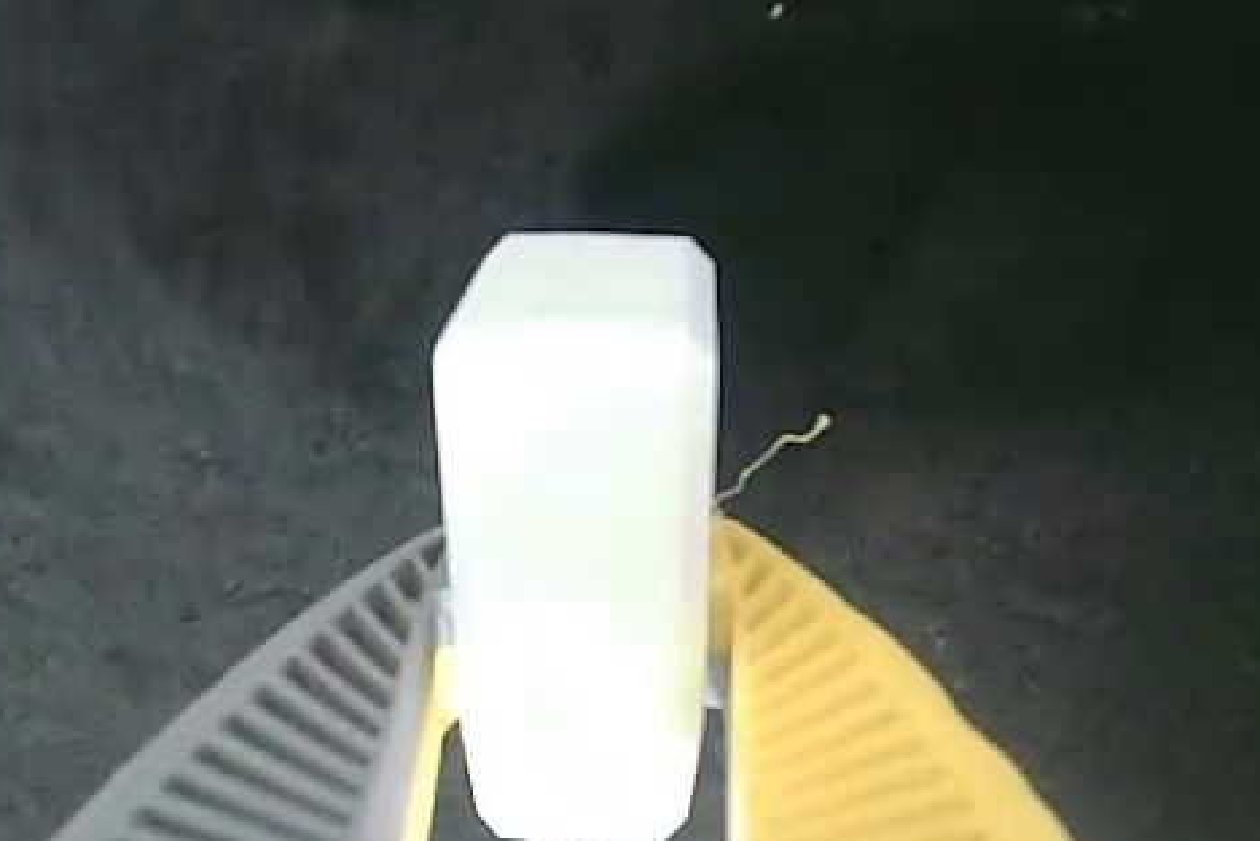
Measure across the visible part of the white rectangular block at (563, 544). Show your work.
Real size: about 2.2 cm
Edge pixels: (444, 544), (707, 544)
Size in the image = 707 - 444 = 263 px
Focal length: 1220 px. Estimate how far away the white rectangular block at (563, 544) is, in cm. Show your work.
Depth = focal length * real size / size in the image = 1220 * 2.2 / 263 = 10.2 cm
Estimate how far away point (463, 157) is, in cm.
12.9
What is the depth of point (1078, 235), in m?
0.130
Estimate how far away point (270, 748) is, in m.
0.094
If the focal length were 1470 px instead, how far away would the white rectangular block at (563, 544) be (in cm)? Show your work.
Depth = focal length * real size / size in the image = 1470 * 2.2 / 263 = 12.3 cm
